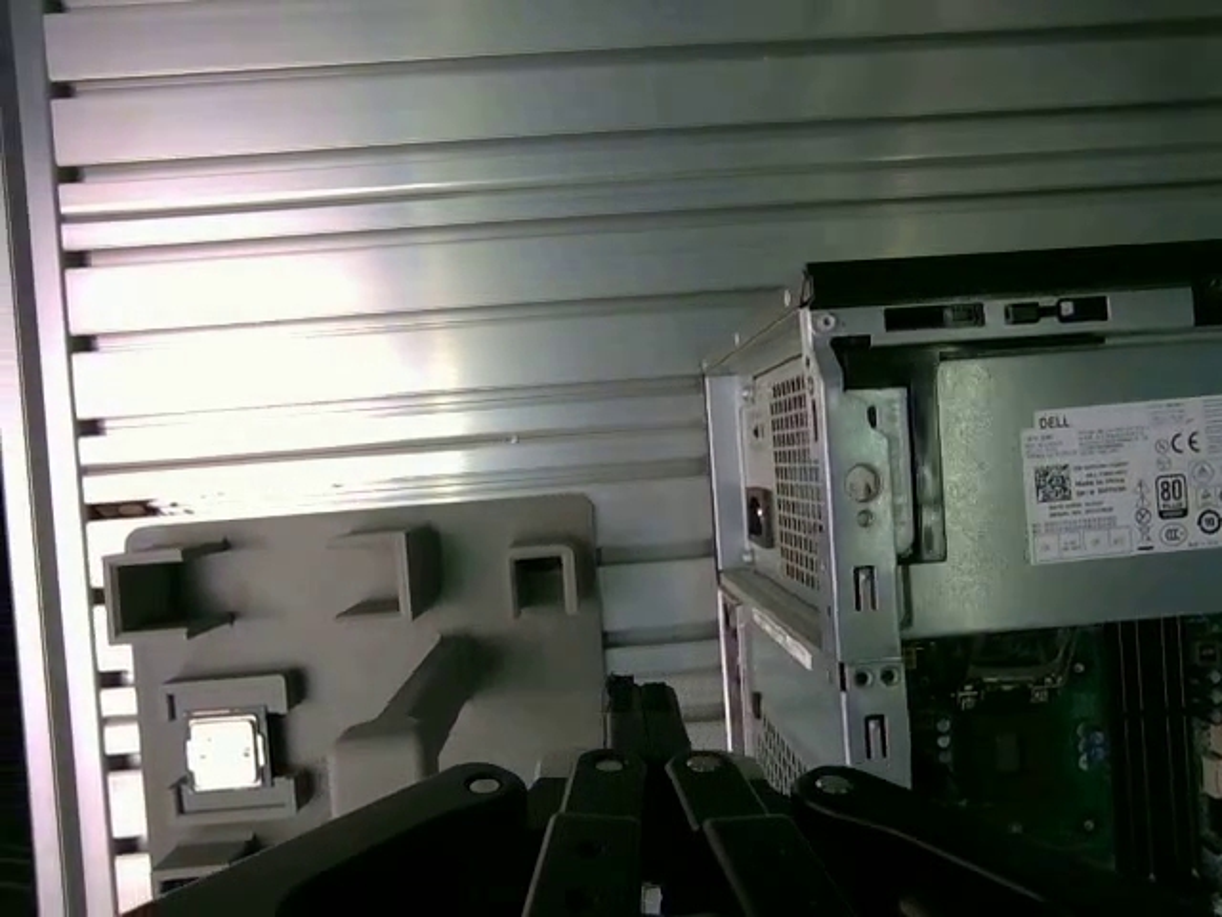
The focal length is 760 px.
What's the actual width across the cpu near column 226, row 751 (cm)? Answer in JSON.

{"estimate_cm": 3.5}

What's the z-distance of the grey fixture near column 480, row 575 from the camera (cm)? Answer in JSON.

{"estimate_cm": 35.6}

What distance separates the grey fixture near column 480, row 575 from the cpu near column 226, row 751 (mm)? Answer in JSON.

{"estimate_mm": 138}

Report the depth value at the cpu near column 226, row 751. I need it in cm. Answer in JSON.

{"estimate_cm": 33.9}

